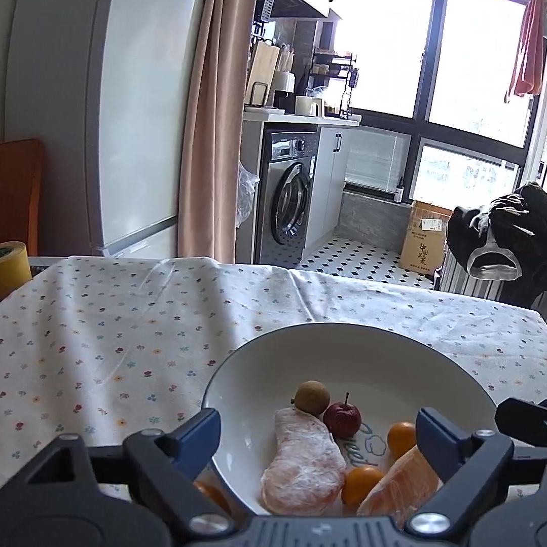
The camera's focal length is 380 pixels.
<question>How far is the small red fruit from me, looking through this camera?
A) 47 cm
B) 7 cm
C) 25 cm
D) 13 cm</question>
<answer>C)</answer>
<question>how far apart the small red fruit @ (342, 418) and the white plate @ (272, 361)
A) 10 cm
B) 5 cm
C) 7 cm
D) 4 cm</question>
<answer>C)</answer>
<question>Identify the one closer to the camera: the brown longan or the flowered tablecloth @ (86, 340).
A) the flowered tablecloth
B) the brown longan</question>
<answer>B)</answer>
